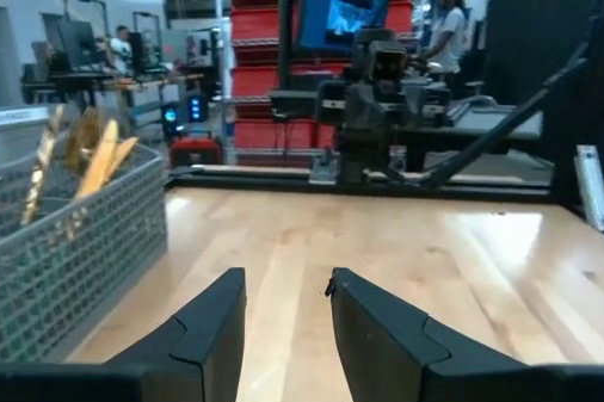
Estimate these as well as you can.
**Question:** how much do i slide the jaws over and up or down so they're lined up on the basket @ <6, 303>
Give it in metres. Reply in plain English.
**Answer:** Translate 0.185 m to the left and 0.091 m down.

